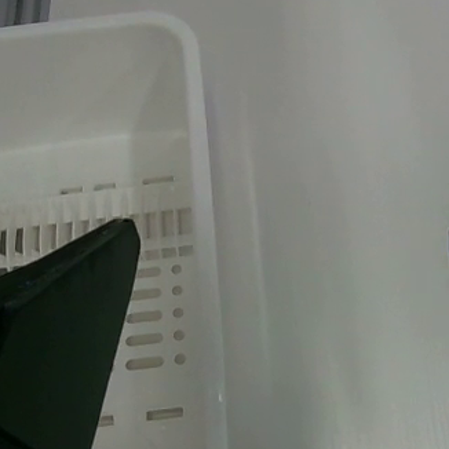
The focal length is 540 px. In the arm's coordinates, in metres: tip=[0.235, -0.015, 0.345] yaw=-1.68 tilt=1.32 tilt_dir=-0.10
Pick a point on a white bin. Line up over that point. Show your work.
White bin: at (44, 50)
Where the gripper would land: (307, 357)
Offset right in the image ≈ -0.192 m
Offset up in the image ≈ 0.199 m
Image right, in the arm's axes = (cos(yaw), sin(yaw)) = (cos(-1.68), sin(-1.68)) = (-0.109, -0.994)
Image up, in the arm's axes = (-sin(yaw), cos(yaw)) = (0.994, -0.109)
Move = offset right × image right + offset up × image up = -0.192 × (-0.109, -0.994) + 0.199 × (0.994, -0.109) = (0.219, 0.169) m
Goal = tip + move = (0.235, -0.015) + (0.219, 0.169) = (0.454, 0.154) m
Length of the move = √(0.219² + 0.169²) = 0.277 m
Lined up before the move (within 0.02 m)? 0.277 ≥ 0.02, so no
